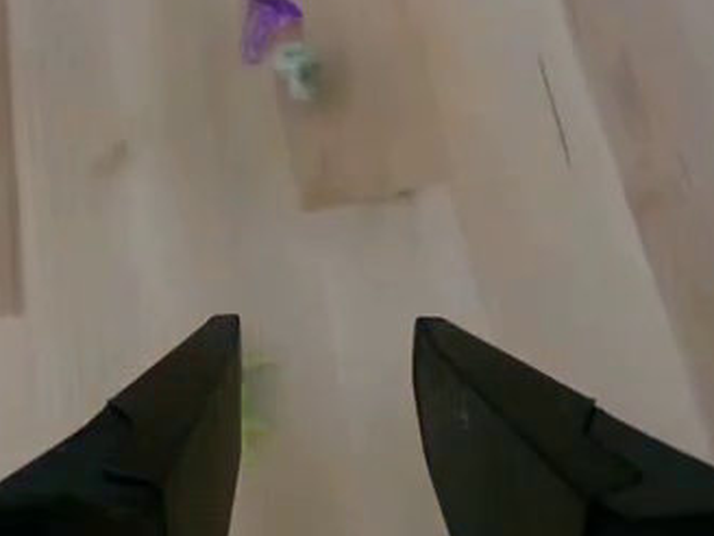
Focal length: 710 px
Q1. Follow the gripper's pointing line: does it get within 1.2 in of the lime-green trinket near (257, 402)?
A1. No.

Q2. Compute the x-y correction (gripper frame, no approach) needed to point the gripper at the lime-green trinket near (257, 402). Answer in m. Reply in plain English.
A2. The in-plane displacement from the gripper axis to the lime-green trinket near (257, 402) amounts to 0.012 m left and 0.057 m down.

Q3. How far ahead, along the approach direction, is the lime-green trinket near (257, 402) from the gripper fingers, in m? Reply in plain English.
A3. For the fingertips to be even with the lime-green trinket near (257, 402), the arm must advance 0.070 m.

